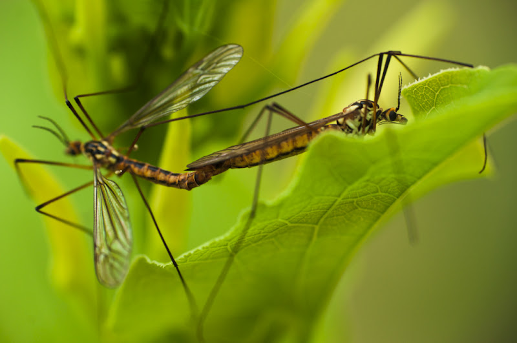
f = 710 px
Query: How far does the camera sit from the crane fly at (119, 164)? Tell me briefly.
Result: Roughly 7.4 centimetres from the viewpoint.
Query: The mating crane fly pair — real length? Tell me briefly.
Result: About 4.4 centimetres.
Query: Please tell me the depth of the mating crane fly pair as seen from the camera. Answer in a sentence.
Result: I'd estimate 6.6 centimetres.
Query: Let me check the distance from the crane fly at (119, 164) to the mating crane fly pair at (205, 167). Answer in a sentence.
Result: They're about 1.2 centimetres apart.
